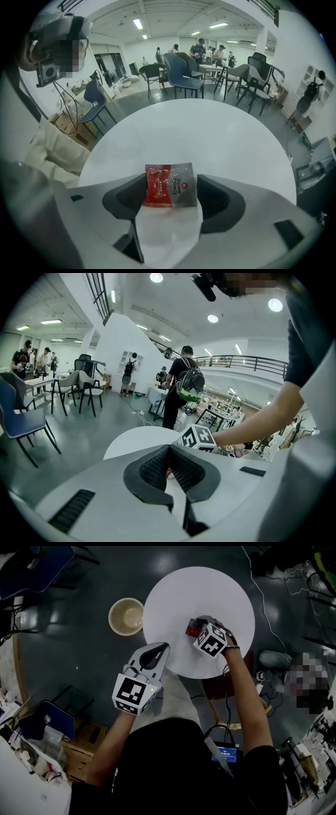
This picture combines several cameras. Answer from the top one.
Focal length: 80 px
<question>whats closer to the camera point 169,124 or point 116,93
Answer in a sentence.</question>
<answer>Point 169,124 is closer.</answer>
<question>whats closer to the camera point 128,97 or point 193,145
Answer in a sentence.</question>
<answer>Point 193,145 is closer.</answer>
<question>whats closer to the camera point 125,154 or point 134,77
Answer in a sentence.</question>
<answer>Point 125,154 is closer.</answer>
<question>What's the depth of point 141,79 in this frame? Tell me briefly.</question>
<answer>Around 3.59m.</answer>
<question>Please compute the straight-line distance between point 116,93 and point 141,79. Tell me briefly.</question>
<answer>About 1.82m.</answer>
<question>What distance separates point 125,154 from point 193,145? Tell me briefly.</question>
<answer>About 0.14m apart.</answer>
